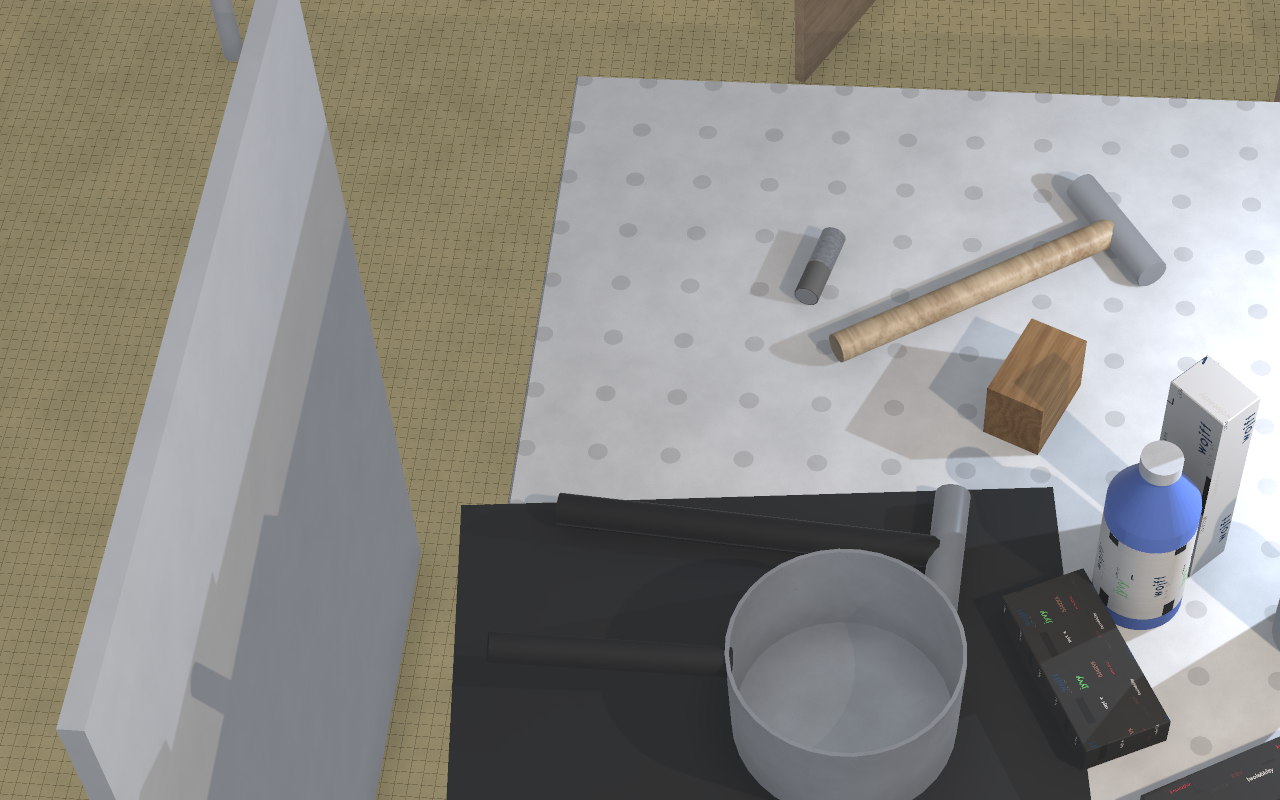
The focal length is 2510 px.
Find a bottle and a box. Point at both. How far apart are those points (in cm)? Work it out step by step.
Bottle: at (1147, 538), depth ≈ 177.8 cm
Box: at (1211, 445), depth ≈ 177.0 cm
Gap across the image ≈ 7.9 cm
Depth gap = 177.8 - 177.0 = 0.8 cm
Total distance = √(gap across the image² + depth gap²) = √(7.9² + 0.8²) = 7.9 cm
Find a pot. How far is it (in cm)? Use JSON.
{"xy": [814, 675], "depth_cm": 185.8}
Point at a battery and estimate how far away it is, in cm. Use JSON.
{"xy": [820, 266], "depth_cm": 207.4}
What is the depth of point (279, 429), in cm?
222.9
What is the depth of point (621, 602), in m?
1.910
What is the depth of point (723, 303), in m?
2.082
